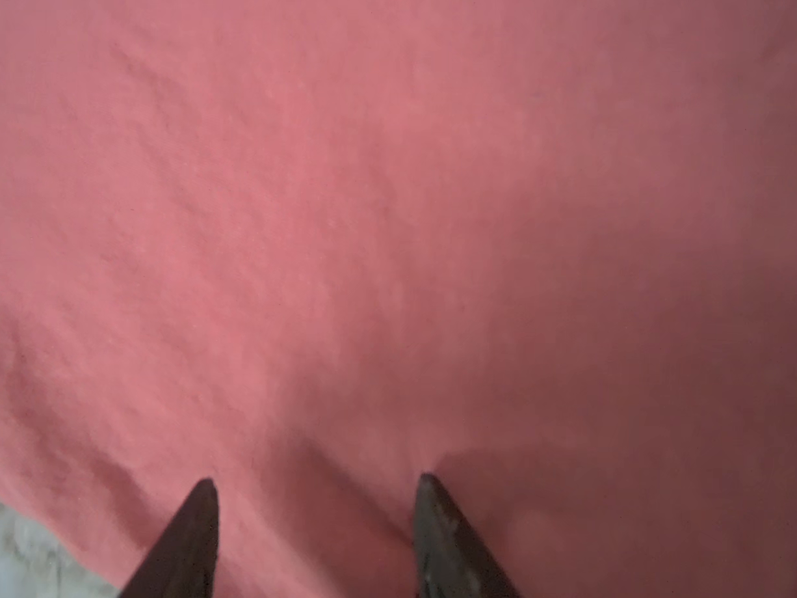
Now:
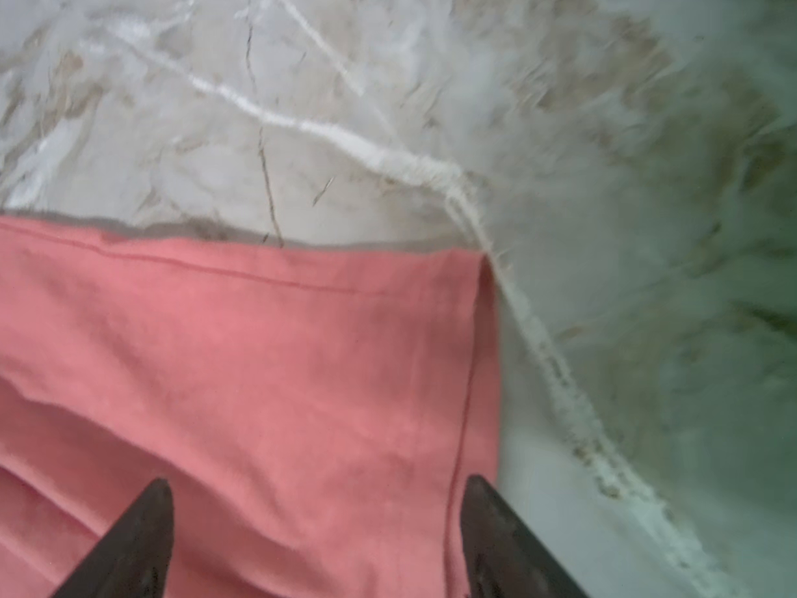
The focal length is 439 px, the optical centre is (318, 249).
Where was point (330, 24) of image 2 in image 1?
out of view
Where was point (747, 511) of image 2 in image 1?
out of view
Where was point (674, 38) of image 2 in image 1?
out of view
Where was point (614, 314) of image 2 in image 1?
out of view
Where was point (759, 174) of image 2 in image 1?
out of view
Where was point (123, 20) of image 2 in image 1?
out of view
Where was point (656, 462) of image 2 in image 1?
out of view
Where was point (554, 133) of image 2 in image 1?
out of view
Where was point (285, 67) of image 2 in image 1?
out of view
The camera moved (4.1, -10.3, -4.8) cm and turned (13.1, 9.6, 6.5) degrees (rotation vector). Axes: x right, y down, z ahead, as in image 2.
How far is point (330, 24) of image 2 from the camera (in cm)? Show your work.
Same point in image 1: out of view, so can't triangulate
Depth by eye ≈ 21.2 cm
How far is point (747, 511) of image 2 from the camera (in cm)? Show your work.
Same point in image 1: out of view, so can't triangulate
Depth by eye ≈ 12.4 cm
